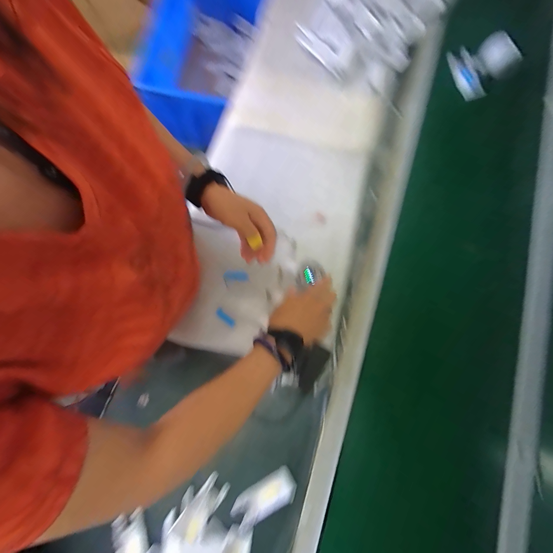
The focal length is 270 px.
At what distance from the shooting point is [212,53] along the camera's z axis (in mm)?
985

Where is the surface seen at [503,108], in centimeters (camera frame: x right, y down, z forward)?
(57.1, -42.3, 67.2)

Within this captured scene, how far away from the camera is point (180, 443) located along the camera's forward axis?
28.0 cm

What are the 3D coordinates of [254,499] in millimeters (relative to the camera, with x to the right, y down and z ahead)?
(-39, 399, 476)

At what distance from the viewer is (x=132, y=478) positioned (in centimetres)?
24.1

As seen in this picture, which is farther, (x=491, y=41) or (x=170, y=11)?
(x=170, y=11)

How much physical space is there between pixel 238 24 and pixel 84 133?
3.645 ft

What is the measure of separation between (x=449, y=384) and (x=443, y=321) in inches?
7.21

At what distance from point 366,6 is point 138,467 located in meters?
0.997

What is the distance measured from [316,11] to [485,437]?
3.883 feet

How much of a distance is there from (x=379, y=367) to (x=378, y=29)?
896 mm

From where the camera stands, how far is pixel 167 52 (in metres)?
1.041

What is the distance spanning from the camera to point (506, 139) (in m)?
0.687

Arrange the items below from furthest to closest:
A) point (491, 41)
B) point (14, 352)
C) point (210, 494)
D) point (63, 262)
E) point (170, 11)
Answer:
point (170, 11) → point (491, 41) → point (210, 494) → point (63, 262) → point (14, 352)

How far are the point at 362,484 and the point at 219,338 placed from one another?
61.1cm

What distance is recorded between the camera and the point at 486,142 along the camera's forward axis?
0.719 metres

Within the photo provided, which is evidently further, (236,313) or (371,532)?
(371,532)

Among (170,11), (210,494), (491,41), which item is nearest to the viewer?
(210,494)

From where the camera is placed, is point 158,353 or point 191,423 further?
point 158,353

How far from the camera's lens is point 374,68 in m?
0.645

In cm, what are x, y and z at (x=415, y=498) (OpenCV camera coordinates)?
(36.7, 58.5, 70.2)

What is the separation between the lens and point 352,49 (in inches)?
25.61

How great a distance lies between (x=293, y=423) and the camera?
1.698 feet
